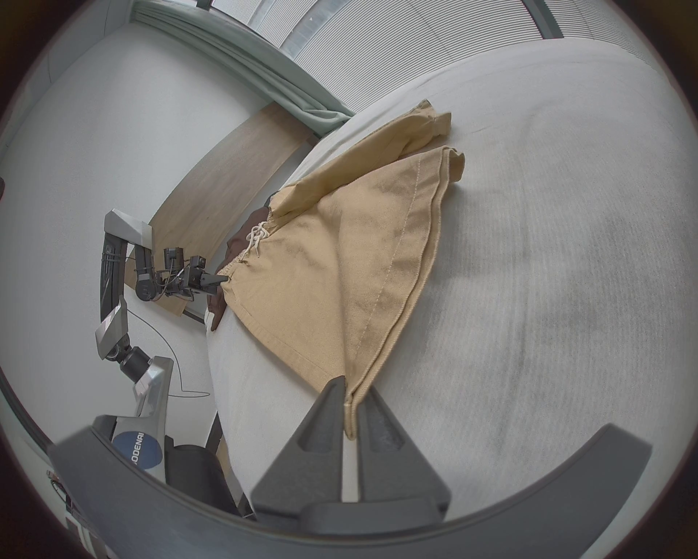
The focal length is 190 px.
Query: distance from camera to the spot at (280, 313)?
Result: About 19.6 centimeters
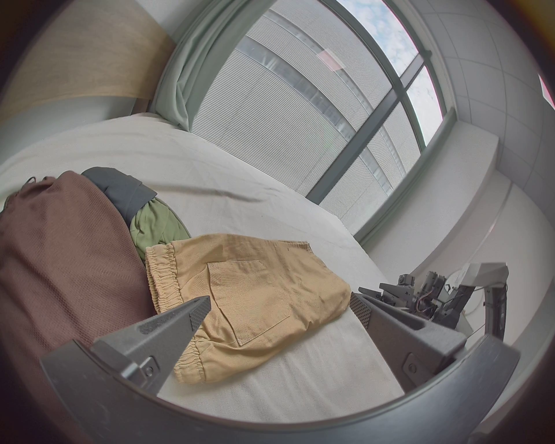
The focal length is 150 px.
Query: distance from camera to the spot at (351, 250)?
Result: About 92.7 centimeters
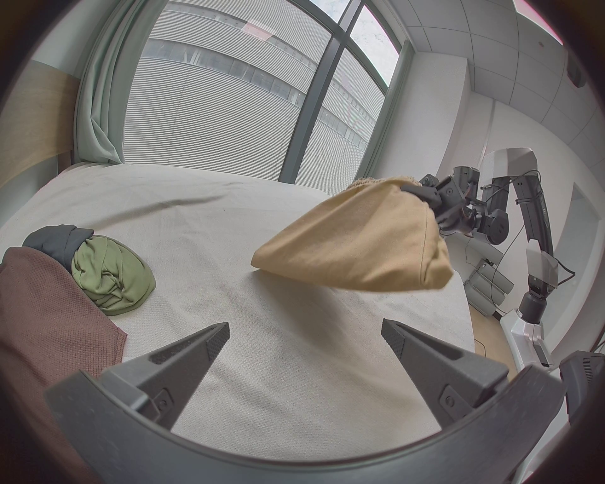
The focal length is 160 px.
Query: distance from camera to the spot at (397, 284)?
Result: About 12.1 centimeters
